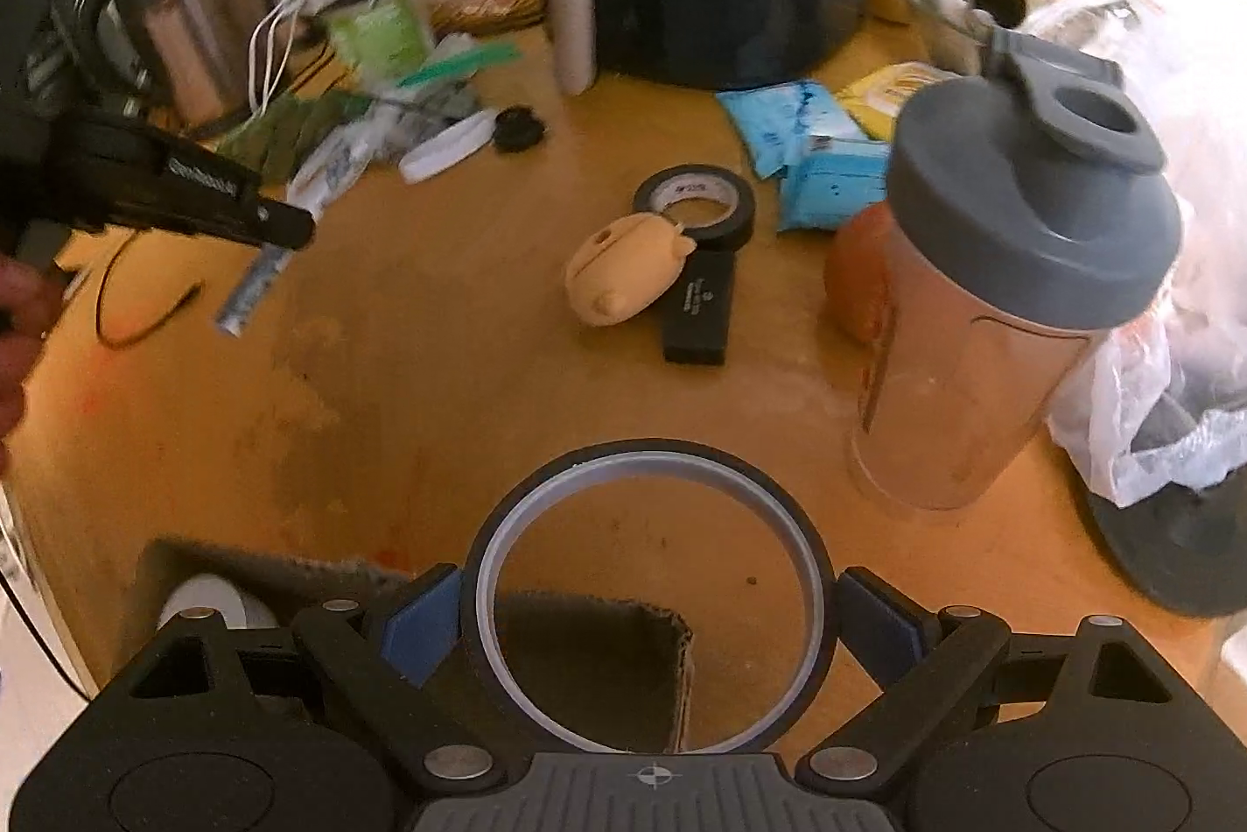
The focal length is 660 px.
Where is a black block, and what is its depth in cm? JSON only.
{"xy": [702, 309], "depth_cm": 33.1}
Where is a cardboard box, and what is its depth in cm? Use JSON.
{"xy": [592, 651], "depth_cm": 24.4}
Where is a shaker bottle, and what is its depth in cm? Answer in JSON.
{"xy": [1004, 292], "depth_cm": 14.4}
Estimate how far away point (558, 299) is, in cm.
36.5
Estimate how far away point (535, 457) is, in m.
0.312
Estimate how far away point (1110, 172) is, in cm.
11.1
